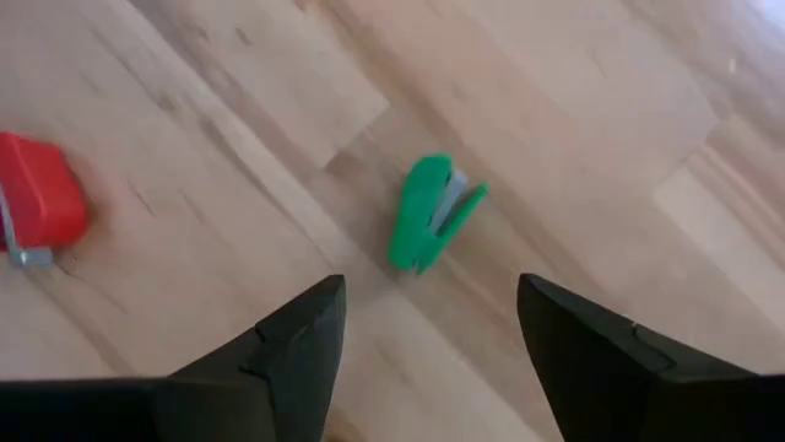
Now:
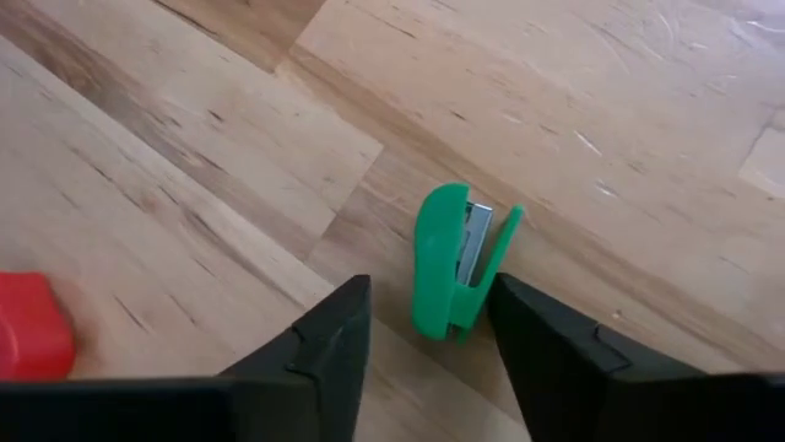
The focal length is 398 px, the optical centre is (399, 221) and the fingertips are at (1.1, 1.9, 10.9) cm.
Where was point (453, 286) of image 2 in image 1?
[423, 234]
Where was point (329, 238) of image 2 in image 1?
[328, 172]
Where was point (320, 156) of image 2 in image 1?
[333, 98]
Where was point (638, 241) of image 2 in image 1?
[570, 226]
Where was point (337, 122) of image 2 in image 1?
[353, 70]
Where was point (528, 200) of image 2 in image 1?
[496, 179]
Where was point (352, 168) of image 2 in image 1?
[359, 116]
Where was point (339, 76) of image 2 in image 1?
[362, 27]
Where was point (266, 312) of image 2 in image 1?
[267, 224]
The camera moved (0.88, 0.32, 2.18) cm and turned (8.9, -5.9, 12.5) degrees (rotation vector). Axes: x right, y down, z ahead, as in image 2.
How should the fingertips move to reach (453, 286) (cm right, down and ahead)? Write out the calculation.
Same point in image 1: (423, 234)
Lens distortion: small
Corrected for the turn = (423, 234) rotated by (-8.9, 5.9, -12.5) degrees = (474, 287)
Parallax in x = 474 - 453 = 21 px
Pixels from centre = 474 - 399 = 75 px
Depth = (focal length * move right - pixels from centre * move ahead) / parallax = (398 * 0.88 - 75 * 2.18) / 21 = (350.24 - 163.5) / 21 = 186.74 / 21 = 8.9 cm
Right of the camera = (x - centre x) * depth / focal length = (453 - 399) * 8.9 / 398 = 1.2 cm
Down from the camera = (y - centre y) * depth / focal length = (286 - 221) * 8.9 / 398 = 1.5 cm
From the fingertips = (right, down, depth) - fingertips = (1.2, 1.5, 8.9) - (1.1, 1.9, 10.9) = (0.1, -0.4, -2.0) cm
Between the fingers? maybe
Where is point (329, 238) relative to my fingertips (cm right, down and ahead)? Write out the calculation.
Same point in image 1: (328, 172)
Lens distortion: small
Corrected for the turn = (328, 172) rotated by (-8.9, 5.9, -12.5) degrees = (368, 246)
Parallax in x = 368 - 329 = 39 px
Pixels from centre = 368 - 399 = -31 px
Depth = (focal length * move right - pixels from centre * move ahead) / parallax = (398 * 0.88 - (-31) * 2.18) / 39 = (350.24 - (-67.58)) / 39 = 417.82 / 39 = 10.7 cm
Right of the camera = (x - centre x) * depth / focal length = (329 - 399) * 10.7 / 398 = -1.9 cm
Down from the camera = (y - centre y) * depth / focal length = (238 - 221) * 10.7 / 398 = 0.5 cm
From the fingertips = (right, down, depth) - fingertips = (-1.9, 0.5, 10.7) - (1.1, 1.9, 10.9) = (-3.0, -1.4, -0.2) cm
Between the fingers? maybe
